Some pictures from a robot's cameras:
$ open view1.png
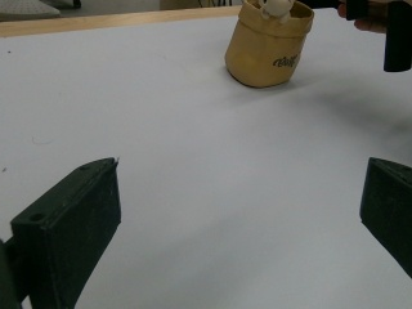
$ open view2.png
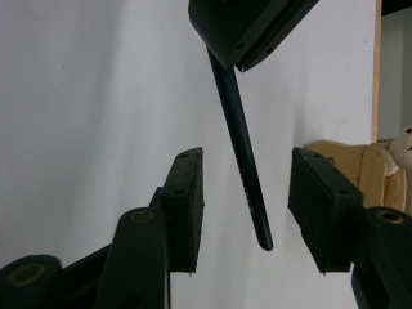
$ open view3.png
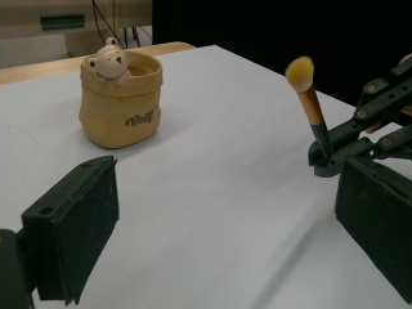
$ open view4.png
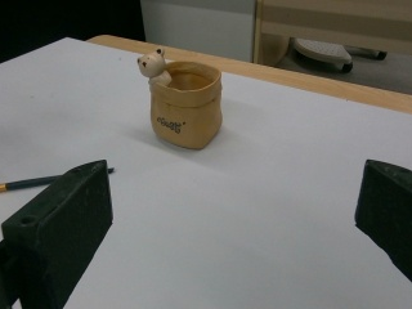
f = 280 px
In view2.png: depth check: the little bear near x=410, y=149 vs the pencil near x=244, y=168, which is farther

the little bear

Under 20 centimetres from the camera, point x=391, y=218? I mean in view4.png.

yep

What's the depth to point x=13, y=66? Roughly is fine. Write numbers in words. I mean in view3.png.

one hundred sixty-five centimetres

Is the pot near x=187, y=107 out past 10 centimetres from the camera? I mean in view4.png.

yep

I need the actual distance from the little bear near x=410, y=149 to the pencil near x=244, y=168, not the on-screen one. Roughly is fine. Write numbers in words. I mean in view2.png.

seventeen centimetres

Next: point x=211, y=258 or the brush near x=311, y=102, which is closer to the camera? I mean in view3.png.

the brush near x=311, y=102

